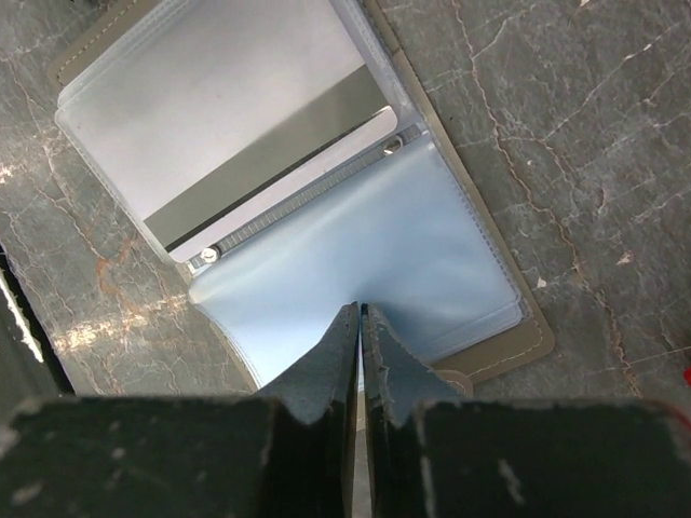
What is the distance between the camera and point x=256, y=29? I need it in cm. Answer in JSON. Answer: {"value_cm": 13}
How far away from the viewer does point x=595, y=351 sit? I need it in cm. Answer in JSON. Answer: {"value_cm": 14}
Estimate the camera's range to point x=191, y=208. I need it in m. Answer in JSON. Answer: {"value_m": 0.15}
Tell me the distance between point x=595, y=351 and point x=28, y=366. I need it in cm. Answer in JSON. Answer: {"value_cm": 22}
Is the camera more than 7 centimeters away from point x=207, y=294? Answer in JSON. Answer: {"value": true}
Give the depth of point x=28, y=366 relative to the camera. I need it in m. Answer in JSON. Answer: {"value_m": 0.20}
